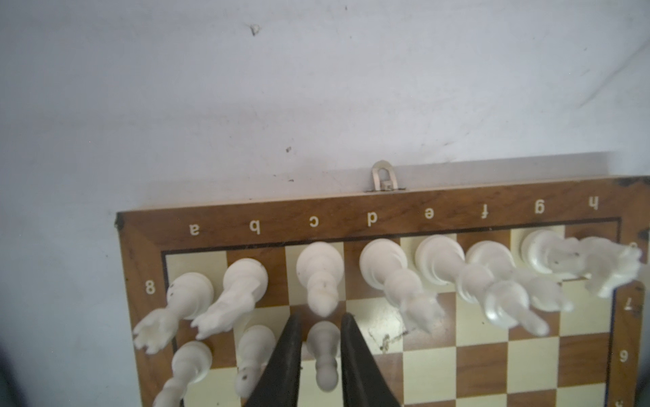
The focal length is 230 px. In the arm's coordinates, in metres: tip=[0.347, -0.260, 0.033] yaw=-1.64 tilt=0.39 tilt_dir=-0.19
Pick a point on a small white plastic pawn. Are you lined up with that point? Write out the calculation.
Small white plastic pawn: at (323, 347)
Going straight down, the gripper lands at: (319, 317)
Error right in the picture ≈ 0.002 m
Error up in the picture ≈ -0.008 m
Picture right, in the arm's axes = (cos(yaw), sin(yaw)) = (cos(-1.64), sin(-1.64)) = (-0.069, -0.998)
Picture up, in the arm's axes = (-sin(yaw), cos(yaw)) = (0.998, -0.069)
Move = error right · picture right + error up · picture up = 0.002 · (-0.069, -0.998) + (-0.008) · (0.998, -0.069) = (-0.008, -0.001) m
Target = tip + move = (0.347, -0.260) + (-0.008, -0.001) = (0.339, -0.261) m
Length of the move = √((-0.008)² + (-0.001)²) = 0.008 m
Lined up (within 0.02 m)? 0.008 < 0.02, so yes
